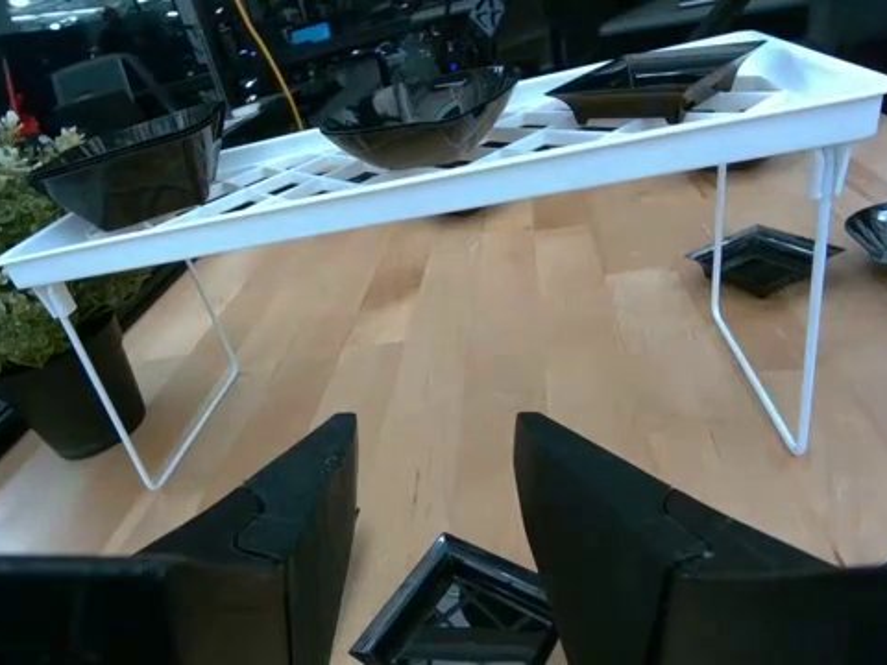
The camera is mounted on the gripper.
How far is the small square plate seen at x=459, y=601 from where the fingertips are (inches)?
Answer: About 5.9 in straight-line.
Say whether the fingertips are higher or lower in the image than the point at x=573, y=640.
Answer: The fingertips are higher in the image.
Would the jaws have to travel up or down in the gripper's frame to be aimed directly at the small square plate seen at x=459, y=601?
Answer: It's down.
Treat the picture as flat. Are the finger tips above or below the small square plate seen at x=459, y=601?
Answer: The finger tips appear above the small square plate seen at x=459, y=601 in the picture.
